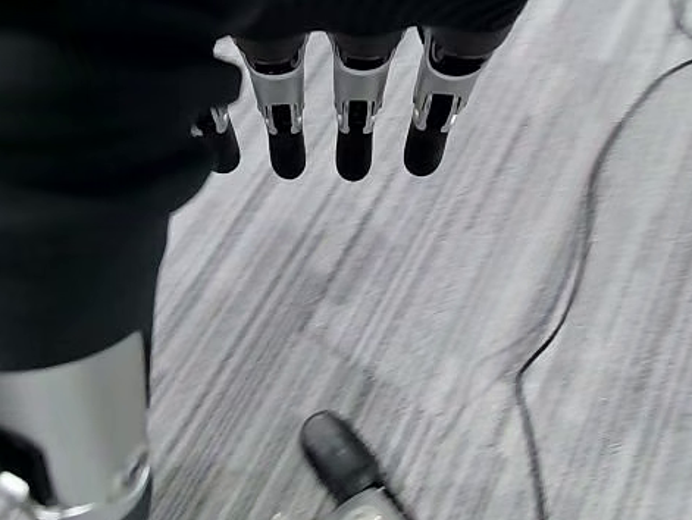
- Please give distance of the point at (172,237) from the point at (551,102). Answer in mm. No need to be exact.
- 595mm
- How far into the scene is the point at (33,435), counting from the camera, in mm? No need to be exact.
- 57mm
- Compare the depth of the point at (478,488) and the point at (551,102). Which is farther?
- the point at (551,102)
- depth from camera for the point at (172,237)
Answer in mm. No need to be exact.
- 657mm
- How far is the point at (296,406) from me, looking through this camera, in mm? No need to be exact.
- 576mm
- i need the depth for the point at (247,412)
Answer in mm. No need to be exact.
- 576mm
